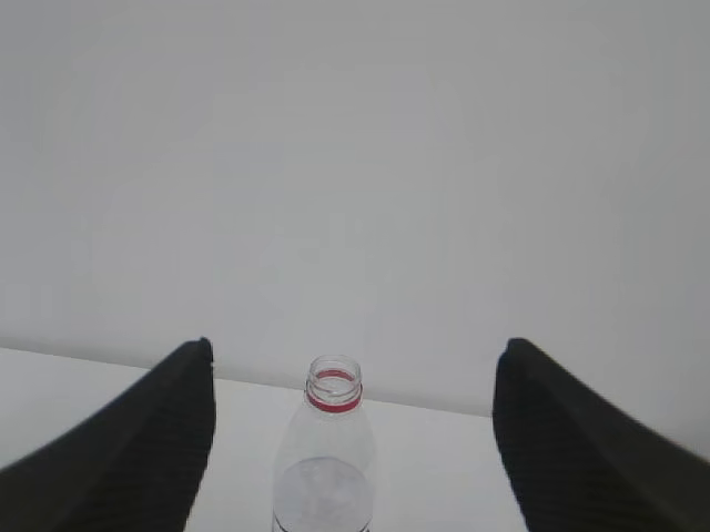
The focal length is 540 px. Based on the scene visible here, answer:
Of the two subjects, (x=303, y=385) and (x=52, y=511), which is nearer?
(x=52, y=511)

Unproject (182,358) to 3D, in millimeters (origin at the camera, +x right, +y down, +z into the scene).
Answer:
(-33, 21, 103)

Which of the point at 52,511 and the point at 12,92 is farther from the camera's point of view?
the point at 12,92

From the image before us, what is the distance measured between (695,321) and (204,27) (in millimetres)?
535

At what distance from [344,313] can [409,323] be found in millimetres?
71

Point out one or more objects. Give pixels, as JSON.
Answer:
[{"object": "Nongfu Spring water bottle", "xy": [327, 467]}]

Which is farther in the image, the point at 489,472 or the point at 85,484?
the point at 489,472

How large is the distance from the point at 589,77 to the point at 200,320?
1.499 ft

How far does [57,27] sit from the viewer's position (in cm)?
47.8

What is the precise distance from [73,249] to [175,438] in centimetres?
56.0

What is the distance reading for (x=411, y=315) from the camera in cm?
57.5

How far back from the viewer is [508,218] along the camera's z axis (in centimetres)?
51.4

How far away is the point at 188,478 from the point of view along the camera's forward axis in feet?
0.326

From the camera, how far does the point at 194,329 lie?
61.5cm

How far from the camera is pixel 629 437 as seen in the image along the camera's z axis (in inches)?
3.11

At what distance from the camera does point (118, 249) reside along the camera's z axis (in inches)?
22.76

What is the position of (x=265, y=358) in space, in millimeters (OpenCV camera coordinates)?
(-105, 129, 622)

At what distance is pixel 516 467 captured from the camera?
10.6 centimetres
